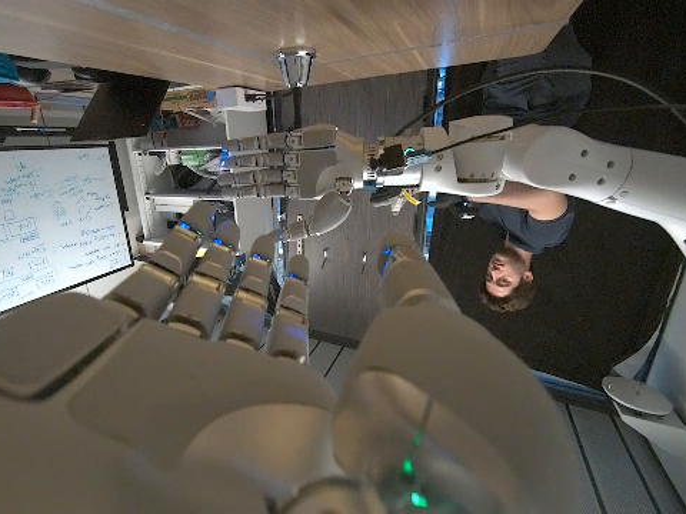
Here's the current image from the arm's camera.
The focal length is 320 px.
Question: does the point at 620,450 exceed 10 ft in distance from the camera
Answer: Nope.

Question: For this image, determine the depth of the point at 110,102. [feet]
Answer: 2.5 ft from the camera.

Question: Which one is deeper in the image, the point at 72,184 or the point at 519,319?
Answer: The point at 519,319.

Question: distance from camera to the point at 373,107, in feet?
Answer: Somewhere near 6.8 ft.

